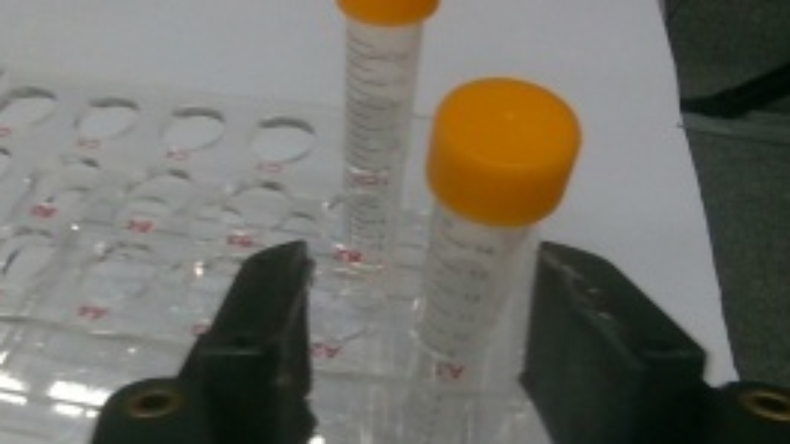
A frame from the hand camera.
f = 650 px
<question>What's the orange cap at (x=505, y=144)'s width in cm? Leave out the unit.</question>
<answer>2.0</answer>
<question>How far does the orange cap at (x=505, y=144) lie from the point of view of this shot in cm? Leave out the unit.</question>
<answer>9.1</answer>
